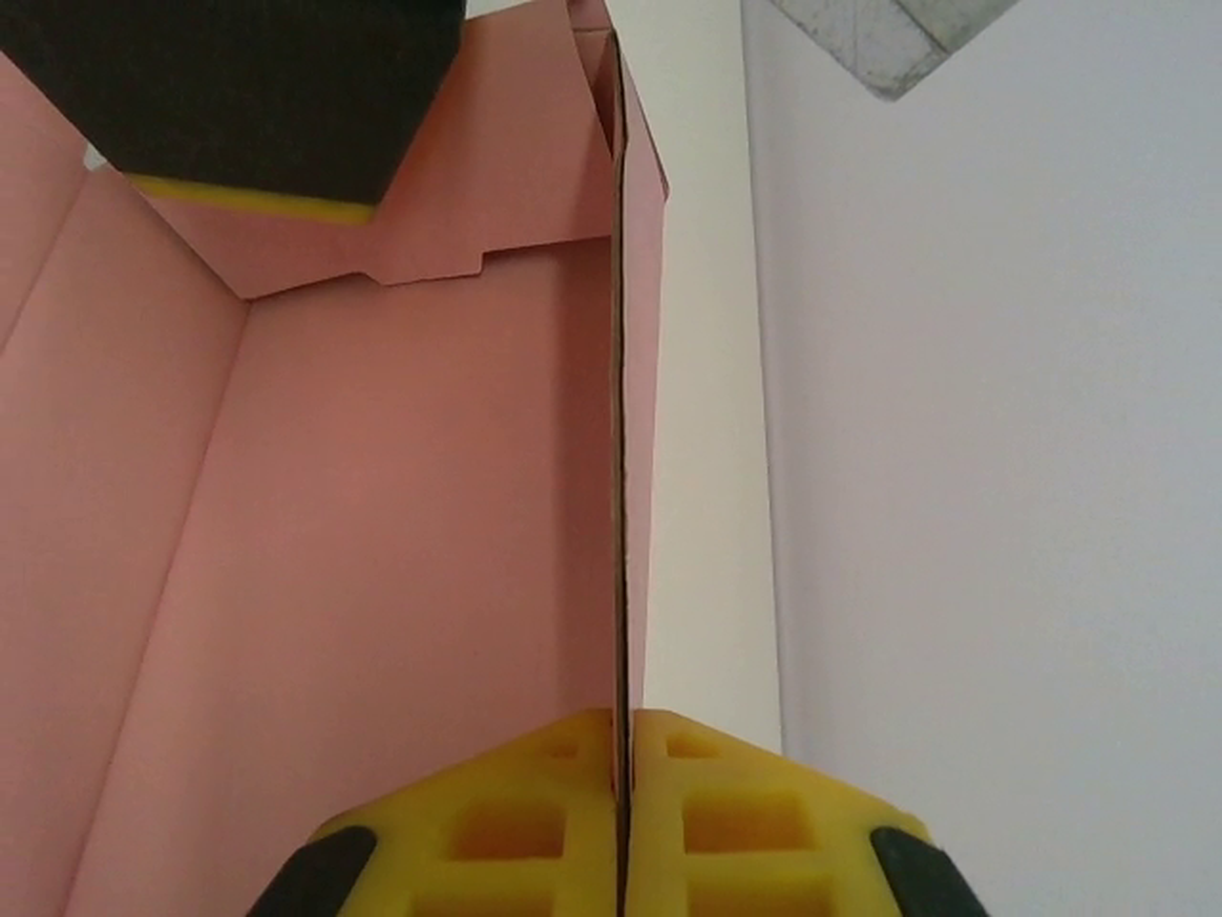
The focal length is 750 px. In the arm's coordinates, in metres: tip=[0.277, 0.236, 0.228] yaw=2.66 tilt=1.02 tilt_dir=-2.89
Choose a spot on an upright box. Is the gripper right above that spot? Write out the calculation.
Upright box: at (382, 535)
Spot straight below the gripper: (205, 664)
Error right in the picture: about 0.025 m
Error up in the picture: about 0.029 m
Picture right, in the arm's axes = (cos(yaw), sin(yaw)) = (cos(2.66), sin(2.66)) = (-0.886, 0.463)
Picture up, in the arm's axes = (-sin(yaw), cos(yaw)) = (-0.463, -0.886)
Move = error right * picture right + error up * picture up = 0.025 * (-0.886, 0.463) + 0.029 * (-0.463, -0.886) = (-0.036, -0.014) m
Goal = tip + move = (0.277, 0.236) + (-0.036, -0.014) = (0.241, 0.222) m
Length of the move = sqrt((-0.036)^2 + (-0.014)^2) = 0.039 m
Lined up (within 0.02 m)? 0.039 >= 0.02, so no
